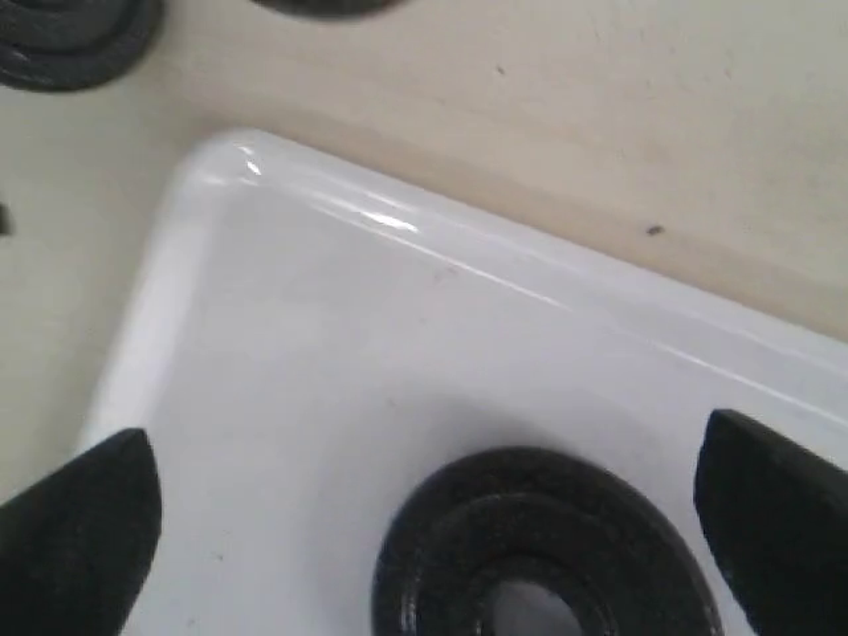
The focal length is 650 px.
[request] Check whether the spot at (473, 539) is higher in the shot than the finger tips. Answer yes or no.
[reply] No.
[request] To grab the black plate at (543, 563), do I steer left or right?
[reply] I'd say right.
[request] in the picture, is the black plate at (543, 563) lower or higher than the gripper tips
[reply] In the picture, the black plate at (543, 563) appears lower than the gripper tips.
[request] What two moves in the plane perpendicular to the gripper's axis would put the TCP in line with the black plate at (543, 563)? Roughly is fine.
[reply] Go 3 centimeters to the right and 5 centimeters down.
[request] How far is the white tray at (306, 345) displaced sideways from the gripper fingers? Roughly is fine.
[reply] 4 centimeters to the left, more or less.
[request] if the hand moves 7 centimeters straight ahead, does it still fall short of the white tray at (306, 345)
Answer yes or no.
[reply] yes
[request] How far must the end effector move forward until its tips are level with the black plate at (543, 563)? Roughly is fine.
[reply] Estimated 3 centimeters.
